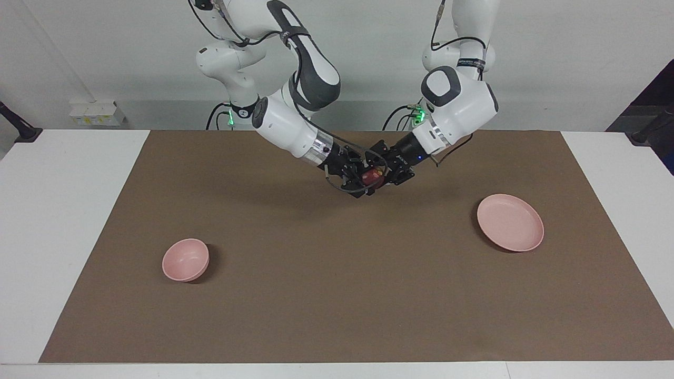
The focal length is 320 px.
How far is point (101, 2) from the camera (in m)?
1.451
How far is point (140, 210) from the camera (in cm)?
101.8
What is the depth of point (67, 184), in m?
1.071
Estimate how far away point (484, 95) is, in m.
0.672
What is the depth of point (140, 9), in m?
1.484
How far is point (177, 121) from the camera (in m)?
2.027
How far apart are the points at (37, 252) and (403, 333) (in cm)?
105.0
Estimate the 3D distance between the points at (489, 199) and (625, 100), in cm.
164.5
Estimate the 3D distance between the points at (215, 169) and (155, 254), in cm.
33.7
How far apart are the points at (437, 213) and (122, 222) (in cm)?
97.9
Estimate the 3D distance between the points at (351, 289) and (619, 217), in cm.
89.3
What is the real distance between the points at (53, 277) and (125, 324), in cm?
26.9
